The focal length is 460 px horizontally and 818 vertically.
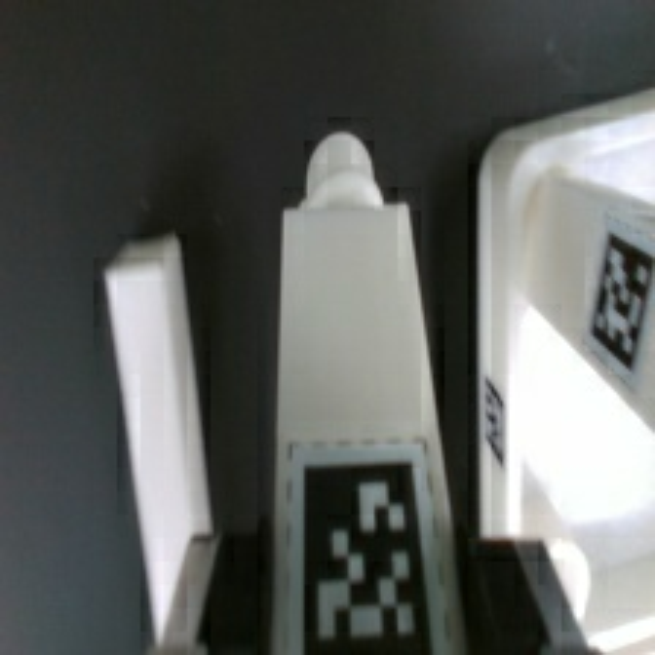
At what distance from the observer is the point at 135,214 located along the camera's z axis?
0.682 ft

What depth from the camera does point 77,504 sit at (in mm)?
227

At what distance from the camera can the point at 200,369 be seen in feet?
0.729

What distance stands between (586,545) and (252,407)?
188 millimetres

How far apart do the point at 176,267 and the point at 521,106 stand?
163 mm

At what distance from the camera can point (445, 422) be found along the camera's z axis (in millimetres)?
239

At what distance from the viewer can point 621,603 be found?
0.804ft

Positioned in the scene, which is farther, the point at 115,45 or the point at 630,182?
the point at 630,182

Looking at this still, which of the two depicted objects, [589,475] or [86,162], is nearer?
[86,162]

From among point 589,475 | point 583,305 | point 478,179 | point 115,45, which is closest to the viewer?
point 583,305

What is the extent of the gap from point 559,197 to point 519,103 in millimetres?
47

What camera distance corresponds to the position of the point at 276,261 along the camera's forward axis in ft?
0.713

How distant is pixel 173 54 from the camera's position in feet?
0.652

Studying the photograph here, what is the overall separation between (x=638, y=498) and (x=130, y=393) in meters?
0.265

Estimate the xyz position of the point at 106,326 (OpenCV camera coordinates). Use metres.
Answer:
(-0.104, 0.001, 0.215)

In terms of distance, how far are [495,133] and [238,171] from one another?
0.120 m

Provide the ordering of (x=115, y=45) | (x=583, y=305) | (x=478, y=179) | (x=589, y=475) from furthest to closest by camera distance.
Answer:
(x=589, y=475)
(x=478, y=179)
(x=115, y=45)
(x=583, y=305)

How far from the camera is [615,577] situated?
25.6 centimetres

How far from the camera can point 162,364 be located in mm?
190

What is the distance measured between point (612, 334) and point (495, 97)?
0.289ft

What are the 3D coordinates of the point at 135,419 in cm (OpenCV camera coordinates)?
(-8.3, 2.3, 19.5)

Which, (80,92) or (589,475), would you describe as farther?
(589,475)

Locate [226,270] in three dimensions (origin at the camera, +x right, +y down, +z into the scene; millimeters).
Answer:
(-49, -14, 216)
